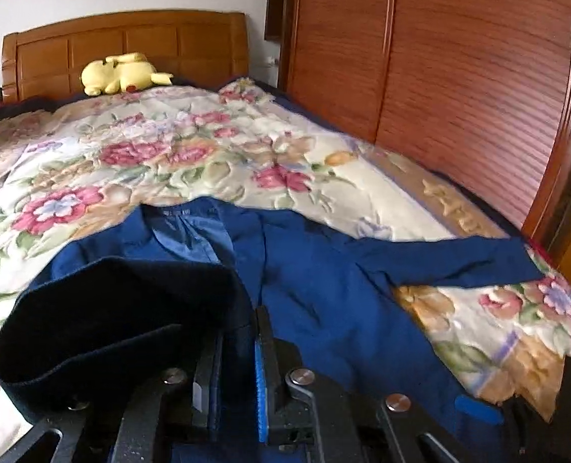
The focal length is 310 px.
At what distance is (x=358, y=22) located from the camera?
1.00 meters

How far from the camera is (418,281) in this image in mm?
468

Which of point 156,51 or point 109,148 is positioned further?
point 156,51

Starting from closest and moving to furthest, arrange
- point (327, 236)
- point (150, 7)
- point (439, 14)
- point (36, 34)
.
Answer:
point (327, 236) → point (439, 14) → point (36, 34) → point (150, 7)

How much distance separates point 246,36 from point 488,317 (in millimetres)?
1864

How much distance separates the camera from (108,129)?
3.145 feet

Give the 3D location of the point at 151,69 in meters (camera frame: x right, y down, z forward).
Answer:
(-0.628, -0.814, 1.281)

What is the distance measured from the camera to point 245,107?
122.6 centimetres

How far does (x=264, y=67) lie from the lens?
183.9 cm

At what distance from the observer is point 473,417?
0.26 meters

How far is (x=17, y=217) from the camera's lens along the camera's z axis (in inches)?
18.10

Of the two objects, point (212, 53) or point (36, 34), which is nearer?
point (36, 34)

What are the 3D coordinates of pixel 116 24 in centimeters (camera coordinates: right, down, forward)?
(-83.4, -111.5, 119.0)

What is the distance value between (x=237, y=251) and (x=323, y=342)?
187mm

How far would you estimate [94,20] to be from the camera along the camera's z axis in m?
1.11

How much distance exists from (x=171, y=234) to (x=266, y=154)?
16.64 inches

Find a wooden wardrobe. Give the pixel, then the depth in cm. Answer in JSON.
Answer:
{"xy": [448, 29], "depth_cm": 68.5}

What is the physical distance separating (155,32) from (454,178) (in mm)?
1581
